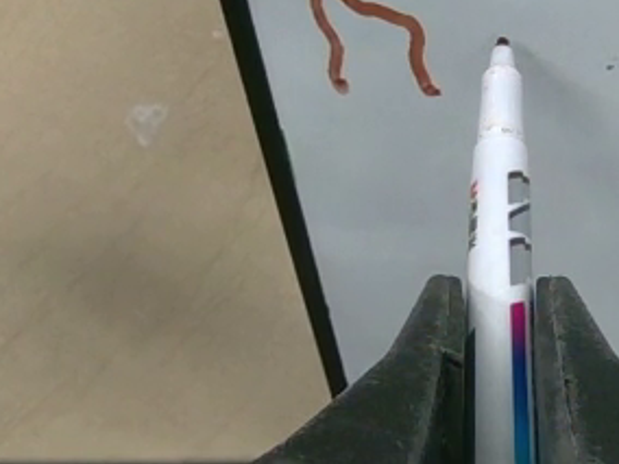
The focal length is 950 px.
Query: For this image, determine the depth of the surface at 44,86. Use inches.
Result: 15 in
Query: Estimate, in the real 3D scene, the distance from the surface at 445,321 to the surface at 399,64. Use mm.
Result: 102 mm
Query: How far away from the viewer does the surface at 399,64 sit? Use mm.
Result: 210 mm
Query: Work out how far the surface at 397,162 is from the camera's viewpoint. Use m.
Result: 0.23 m
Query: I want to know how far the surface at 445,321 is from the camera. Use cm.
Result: 12 cm
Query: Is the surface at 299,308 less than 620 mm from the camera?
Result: yes
